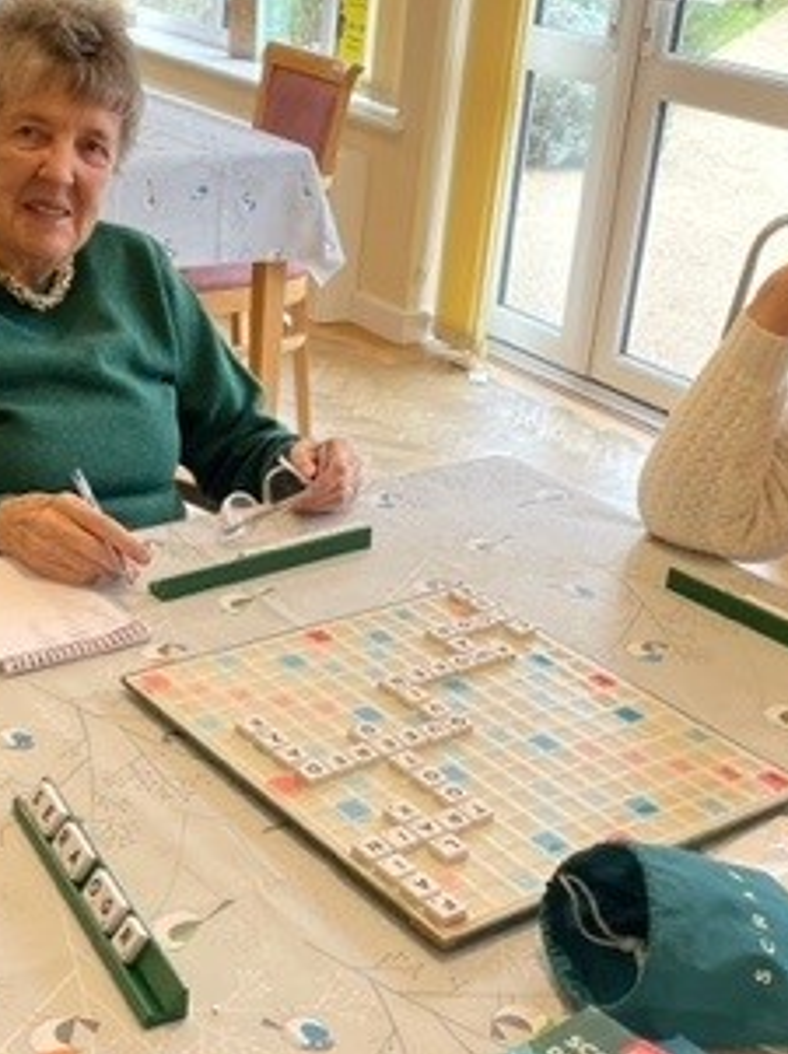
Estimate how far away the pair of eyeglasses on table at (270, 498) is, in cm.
170.9
